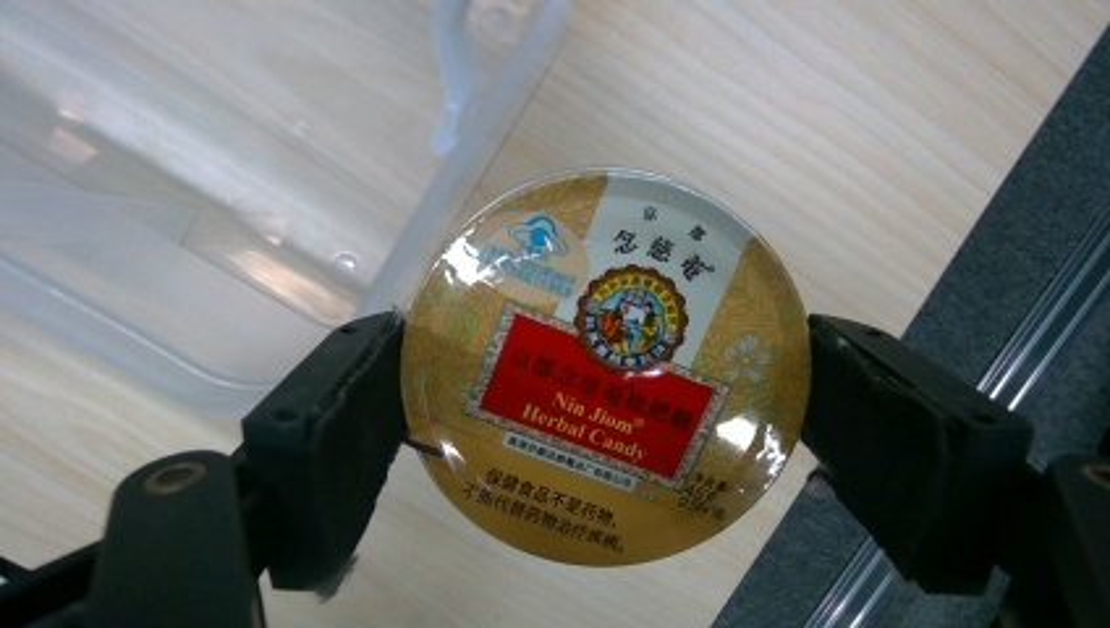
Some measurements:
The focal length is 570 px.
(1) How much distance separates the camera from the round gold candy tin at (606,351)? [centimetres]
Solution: 8.8 cm
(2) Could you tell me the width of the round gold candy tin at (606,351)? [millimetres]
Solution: 64 mm
